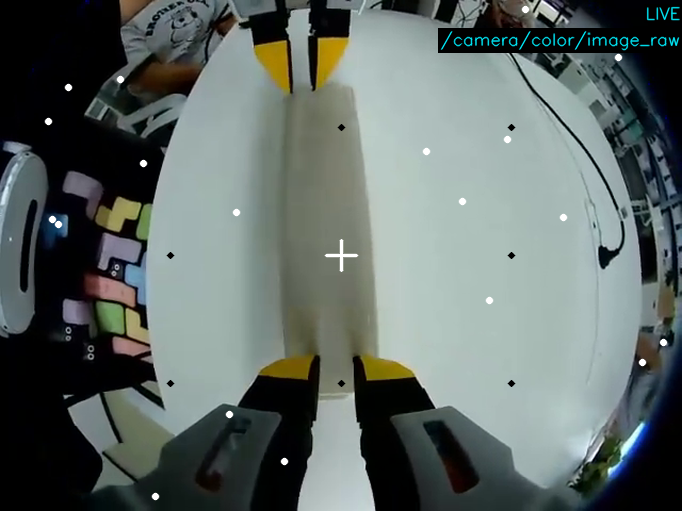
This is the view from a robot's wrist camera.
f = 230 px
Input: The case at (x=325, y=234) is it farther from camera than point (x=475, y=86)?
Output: no
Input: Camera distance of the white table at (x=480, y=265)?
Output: 159 mm
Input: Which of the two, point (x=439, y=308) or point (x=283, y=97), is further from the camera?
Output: point (x=283, y=97)
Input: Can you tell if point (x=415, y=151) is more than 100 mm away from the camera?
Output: yes
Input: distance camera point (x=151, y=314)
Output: 147 mm
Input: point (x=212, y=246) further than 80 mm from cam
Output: yes
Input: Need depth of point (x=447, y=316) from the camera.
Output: 152 mm
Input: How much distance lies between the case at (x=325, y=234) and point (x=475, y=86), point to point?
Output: 295 mm
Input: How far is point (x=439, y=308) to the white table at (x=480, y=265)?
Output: 52 mm
